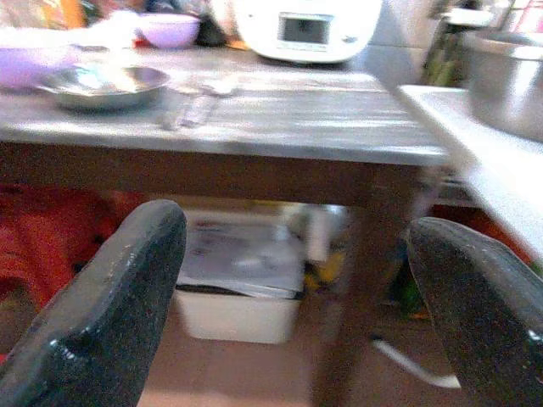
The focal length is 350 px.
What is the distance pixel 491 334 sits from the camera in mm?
66

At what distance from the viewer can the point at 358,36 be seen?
68.6 centimetres

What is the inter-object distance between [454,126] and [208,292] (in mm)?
639

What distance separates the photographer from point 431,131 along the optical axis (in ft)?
1.71

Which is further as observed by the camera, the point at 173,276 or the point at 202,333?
the point at 202,333

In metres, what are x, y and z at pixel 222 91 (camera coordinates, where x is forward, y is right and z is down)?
(0.496, -0.077, -0.160)

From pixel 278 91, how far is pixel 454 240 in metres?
0.50

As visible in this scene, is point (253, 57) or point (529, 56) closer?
point (529, 56)

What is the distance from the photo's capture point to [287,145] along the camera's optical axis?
37.4 cm

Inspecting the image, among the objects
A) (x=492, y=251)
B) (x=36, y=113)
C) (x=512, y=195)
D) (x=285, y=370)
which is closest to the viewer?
(x=492, y=251)

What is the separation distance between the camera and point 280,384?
883 millimetres

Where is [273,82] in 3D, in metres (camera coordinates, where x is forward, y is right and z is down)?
(0.587, -0.005, -0.204)

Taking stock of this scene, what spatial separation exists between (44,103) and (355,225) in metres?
0.44

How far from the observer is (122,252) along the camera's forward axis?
7.0 cm

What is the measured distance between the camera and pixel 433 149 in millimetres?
385

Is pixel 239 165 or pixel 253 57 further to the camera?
pixel 253 57

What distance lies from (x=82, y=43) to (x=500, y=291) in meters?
0.93

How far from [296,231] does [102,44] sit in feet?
2.19

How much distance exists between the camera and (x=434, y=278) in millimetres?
87

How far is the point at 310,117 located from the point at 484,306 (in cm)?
40.1

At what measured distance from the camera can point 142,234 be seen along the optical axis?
76mm

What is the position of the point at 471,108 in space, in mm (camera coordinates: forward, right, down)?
(513, 289, -141)

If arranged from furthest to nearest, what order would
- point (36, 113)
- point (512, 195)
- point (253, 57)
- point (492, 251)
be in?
point (253, 57)
point (36, 113)
point (512, 195)
point (492, 251)
